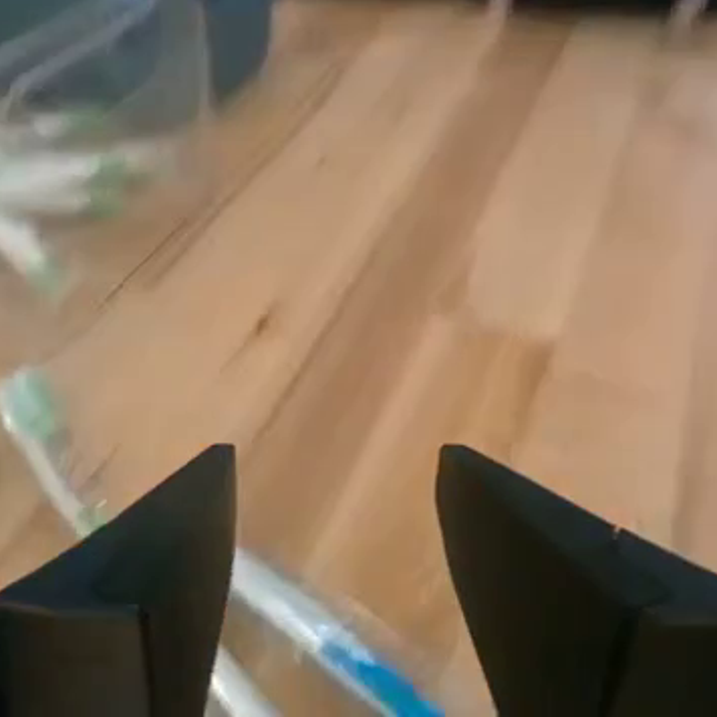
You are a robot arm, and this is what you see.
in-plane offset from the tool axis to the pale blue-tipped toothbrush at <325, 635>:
0.1 centimeters left; 7.1 centimeters down
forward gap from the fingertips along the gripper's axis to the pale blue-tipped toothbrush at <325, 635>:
4.0 centimeters
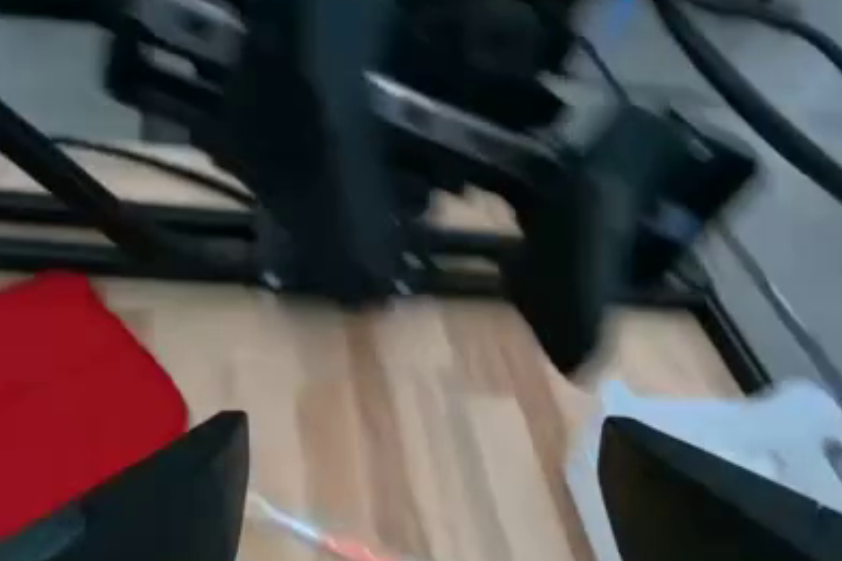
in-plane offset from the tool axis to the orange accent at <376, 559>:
0.1 centimeters left; 22.8 centimeters down
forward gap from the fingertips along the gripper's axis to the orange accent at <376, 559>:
25.0 centimeters
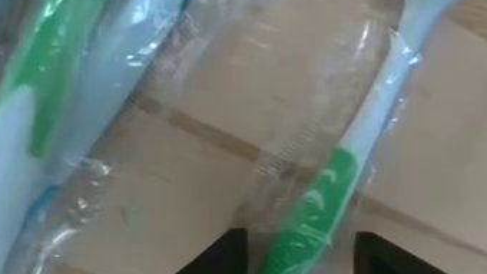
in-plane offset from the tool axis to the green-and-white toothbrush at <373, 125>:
1.5 centimeters right; 2.9 centimeters up
